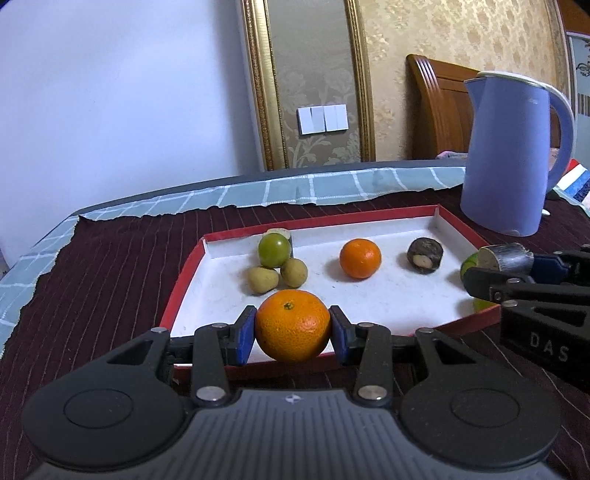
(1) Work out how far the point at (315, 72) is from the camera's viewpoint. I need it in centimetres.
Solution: 77 centimetres.
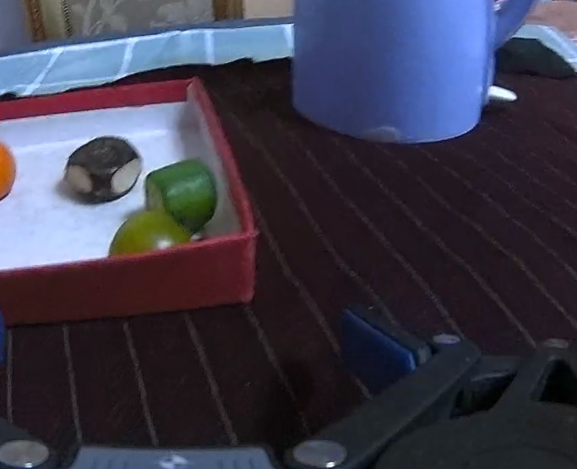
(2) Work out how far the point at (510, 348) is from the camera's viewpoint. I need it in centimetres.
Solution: 18 centimetres.
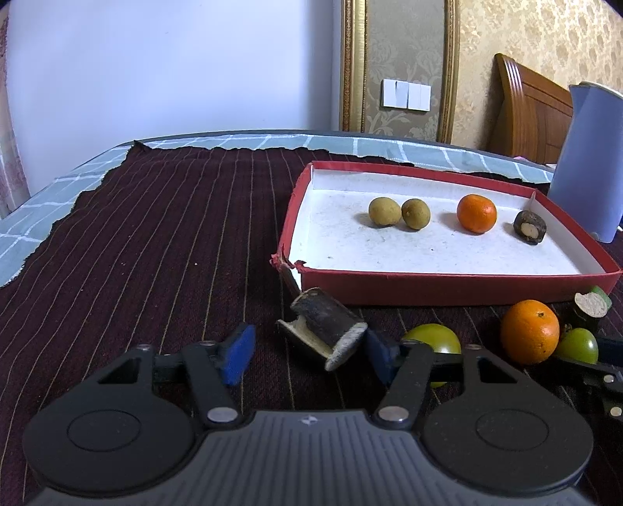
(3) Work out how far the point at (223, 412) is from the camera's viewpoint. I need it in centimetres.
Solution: 6 centimetres.
